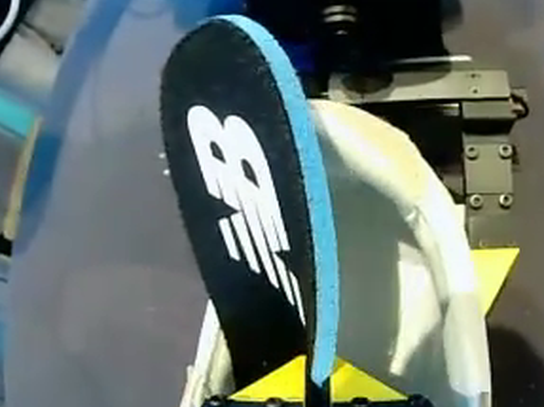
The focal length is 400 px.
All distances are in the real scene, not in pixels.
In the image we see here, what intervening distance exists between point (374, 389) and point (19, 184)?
2520 mm

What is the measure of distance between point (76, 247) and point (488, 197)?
31.1 cm

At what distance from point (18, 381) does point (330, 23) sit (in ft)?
1.337

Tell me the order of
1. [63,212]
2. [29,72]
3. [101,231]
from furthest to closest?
[29,72] > [63,212] > [101,231]

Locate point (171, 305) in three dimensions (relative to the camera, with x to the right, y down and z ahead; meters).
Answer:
(-0.066, 0.066, 0.248)

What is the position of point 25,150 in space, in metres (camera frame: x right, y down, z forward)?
(-1.520, -0.326, 2.100)

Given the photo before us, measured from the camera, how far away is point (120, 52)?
393 millimetres

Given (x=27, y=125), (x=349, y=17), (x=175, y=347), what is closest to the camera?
(x=349, y=17)

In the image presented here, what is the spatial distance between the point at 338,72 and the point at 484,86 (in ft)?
0.197

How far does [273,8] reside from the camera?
12.4 cm

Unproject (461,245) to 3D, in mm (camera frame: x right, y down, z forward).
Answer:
(52, 12, 101)

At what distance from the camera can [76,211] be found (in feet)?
1.087

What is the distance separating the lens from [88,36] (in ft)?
1.497

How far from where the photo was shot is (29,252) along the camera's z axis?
1.162 ft

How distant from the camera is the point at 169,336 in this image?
24.2cm

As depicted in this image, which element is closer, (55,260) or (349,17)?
(349,17)

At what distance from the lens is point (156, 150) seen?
0.995ft

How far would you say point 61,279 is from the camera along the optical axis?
0.314m

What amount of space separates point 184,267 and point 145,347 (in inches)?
2.47

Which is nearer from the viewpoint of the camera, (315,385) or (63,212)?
(315,385)

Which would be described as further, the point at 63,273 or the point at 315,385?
the point at 63,273

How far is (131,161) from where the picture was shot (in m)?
0.314

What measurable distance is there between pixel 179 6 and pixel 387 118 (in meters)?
0.308
